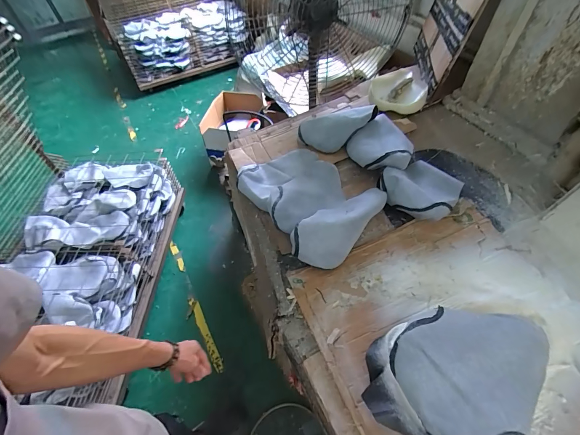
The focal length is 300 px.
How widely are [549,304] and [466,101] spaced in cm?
71.1

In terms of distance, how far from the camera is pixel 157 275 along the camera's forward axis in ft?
5.121

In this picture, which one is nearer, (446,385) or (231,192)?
(446,385)

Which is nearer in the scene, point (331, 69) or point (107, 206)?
point (107, 206)

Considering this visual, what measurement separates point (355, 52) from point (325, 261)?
1.668 metres

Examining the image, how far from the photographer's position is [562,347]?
24.07 inches

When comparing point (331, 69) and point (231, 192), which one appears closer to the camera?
point (231, 192)

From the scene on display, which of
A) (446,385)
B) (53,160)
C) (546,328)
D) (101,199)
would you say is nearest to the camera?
(446,385)

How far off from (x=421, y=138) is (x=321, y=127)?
343 mm

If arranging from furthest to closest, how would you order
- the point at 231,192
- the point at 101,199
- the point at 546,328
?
the point at 101,199 > the point at 231,192 > the point at 546,328

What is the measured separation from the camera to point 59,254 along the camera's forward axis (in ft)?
4.464

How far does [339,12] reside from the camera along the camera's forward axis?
3.470 ft

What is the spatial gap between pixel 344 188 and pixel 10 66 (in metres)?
1.647

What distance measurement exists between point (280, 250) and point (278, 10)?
32.93 inches

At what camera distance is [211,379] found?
130.6 cm

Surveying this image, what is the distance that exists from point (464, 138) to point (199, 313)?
1.364 meters

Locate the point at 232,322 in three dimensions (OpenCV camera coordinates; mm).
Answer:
(-281, 515, 1470)

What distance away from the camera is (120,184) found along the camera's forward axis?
1.590m

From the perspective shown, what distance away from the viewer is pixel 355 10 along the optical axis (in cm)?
107.3

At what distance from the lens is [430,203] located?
78.2 cm

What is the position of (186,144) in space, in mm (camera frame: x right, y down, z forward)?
(-834, -584, 2418)

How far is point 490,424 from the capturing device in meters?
0.418

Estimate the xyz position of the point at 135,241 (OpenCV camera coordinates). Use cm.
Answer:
(-71.3, 11.2, 139.1)
